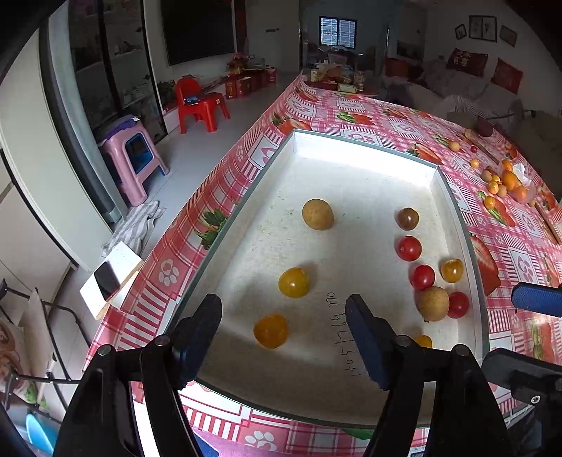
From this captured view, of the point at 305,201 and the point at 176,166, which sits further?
the point at 176,166

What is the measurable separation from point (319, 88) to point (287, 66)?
336.8cm

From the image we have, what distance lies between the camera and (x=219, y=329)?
0.136m

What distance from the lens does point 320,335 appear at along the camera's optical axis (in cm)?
13.3

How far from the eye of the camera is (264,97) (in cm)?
244.7

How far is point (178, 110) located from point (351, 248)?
2.098m

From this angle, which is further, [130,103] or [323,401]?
[130,103]

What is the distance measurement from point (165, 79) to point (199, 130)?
2.619ft

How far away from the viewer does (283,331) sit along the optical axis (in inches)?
4.69

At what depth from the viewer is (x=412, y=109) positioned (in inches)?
20.92

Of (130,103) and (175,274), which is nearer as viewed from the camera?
(175,274)

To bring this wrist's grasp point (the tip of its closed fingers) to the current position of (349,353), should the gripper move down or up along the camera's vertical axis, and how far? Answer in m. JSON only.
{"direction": "down", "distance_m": 0.039}

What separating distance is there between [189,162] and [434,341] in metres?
1.586

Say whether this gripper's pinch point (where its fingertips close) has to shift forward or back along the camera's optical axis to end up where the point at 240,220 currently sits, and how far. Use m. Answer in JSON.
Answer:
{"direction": "forward", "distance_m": 0.041}

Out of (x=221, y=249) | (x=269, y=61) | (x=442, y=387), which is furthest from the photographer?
(x=269, y=61)

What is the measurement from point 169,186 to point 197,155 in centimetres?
37.4

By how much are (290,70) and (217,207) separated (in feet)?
16.958

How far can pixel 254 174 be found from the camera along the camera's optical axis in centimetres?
23.8

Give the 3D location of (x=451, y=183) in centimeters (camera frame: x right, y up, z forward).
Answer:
(27.1, 9.2, 26.3)

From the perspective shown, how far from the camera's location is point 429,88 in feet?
6.588

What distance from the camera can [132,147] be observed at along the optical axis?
1.009 metres

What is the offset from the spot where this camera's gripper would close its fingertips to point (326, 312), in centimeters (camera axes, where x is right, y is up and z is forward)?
(3.0, -1.5, 1.3)

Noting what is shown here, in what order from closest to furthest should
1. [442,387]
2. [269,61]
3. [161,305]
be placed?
1. [442,387]
2. [161,305]
3. [269,61]

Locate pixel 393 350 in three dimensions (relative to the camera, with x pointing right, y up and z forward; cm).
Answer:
(4.2, -4.2, 6.7)

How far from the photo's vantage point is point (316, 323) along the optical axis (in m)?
0.139

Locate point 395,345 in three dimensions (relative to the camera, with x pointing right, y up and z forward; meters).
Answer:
(0.043, -0.040, 0.069)

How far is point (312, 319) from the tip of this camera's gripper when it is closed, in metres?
0.029
